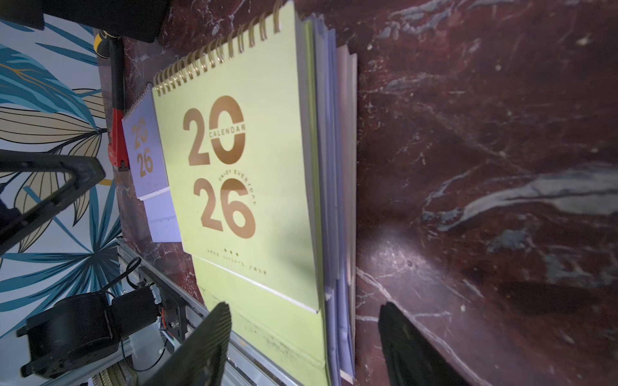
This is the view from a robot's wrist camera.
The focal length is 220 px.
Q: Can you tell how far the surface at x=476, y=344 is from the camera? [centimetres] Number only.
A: 11.2
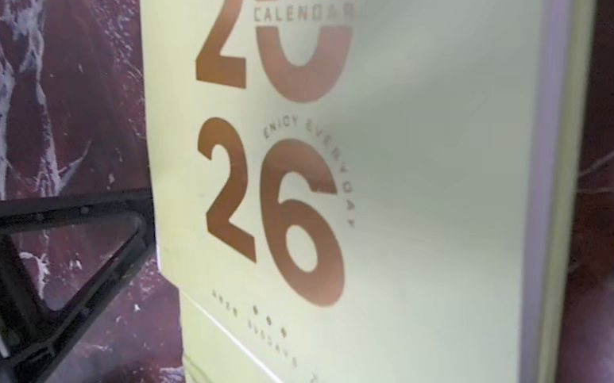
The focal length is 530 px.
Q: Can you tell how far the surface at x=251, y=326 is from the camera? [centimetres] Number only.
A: 16.3
